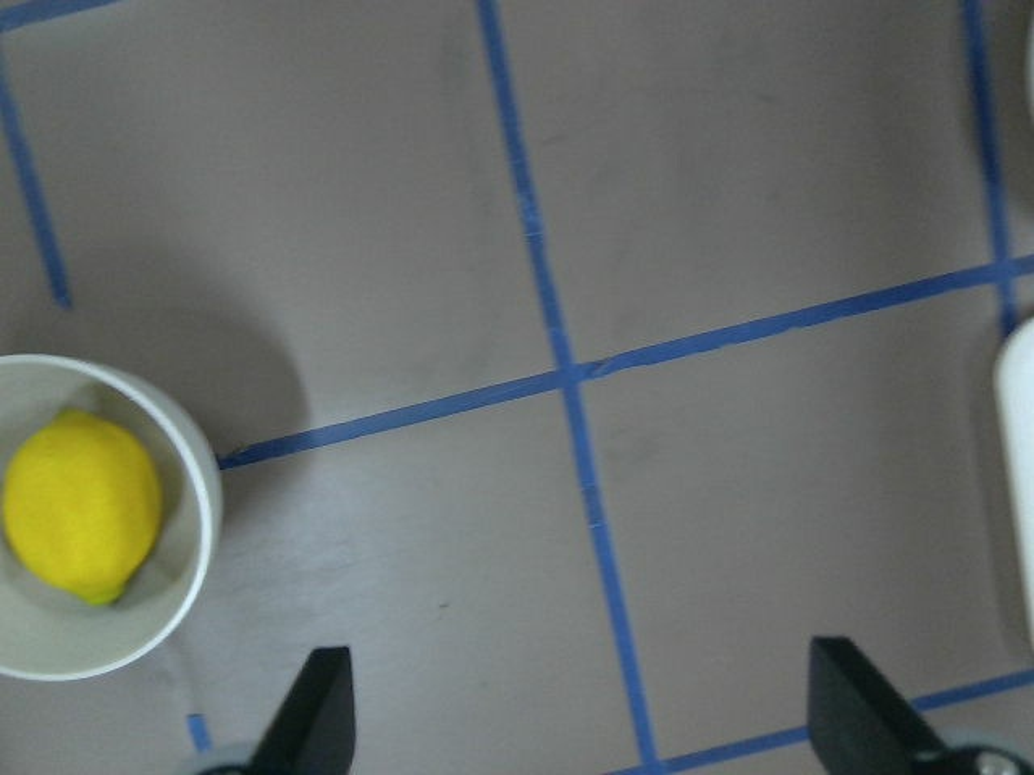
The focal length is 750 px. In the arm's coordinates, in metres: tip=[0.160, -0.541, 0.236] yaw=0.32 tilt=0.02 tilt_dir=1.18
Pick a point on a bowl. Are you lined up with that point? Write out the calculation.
Bowl: pixel (55, 638)
Where the gripper would land: (538, 450)
Offset right in the image ≈ -0.239 m
Offset up in the image ≈ -0.080 m
Image right, in the arm's axes = (cos(yaw), sin(yaw)) = (cos(0.32), sin(0.32)) = (0.949, 0.315)
Image up, in the arm's axes = (-sin(yaw), cos(yaw)) = (-0.315, 0.949)
Move = offset right × image right + offset up × image up = -0.239 × (0.949, 0.315) + (-0.080) × (-0.315, 0.949) = (-0.202, -0.151) m
New position = tip + move = (0.160, -0.541) + (-0.202, -0.151) = (-0.042, -0.692) m
Length of the move = √((-0.202)² + (-0.151)²) = 0.252 m
Lined up (within 0.02 m)? 0.252 ≥ 0.02, so no
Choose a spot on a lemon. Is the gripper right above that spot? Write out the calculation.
Lemon: pixel (81, 483)
Where the gripper would land: (538, 450)
Offset right in the image ≈ -0.212 m
Offset up in the image ≈ 0.000 m
Image right, in the arm's axes = (cos(yaw), sin(yaw)) = (cos(0.32), sin(0.32)) = (0.949, 0.315)
Image up, in the arm's axes = (-sin(yaw), cos(yaw)) = (-0.315, 0.949)
Move = offset right × image right + offset up × image up = -0.212 × (0.949, 0.315) + 0.000 × (-0.315, 0.949) = (-0.201, -0.067) m
New position = tip + move = (0.160, -0.541) + (-0.201, -0.067) = (-0.041, -0.608) m
Length of the move = √((-0.201)² + (-0.067)²) = 0.212 m
Lined up (within 0.02 m)? 0.212 ≥ 0.02, so no
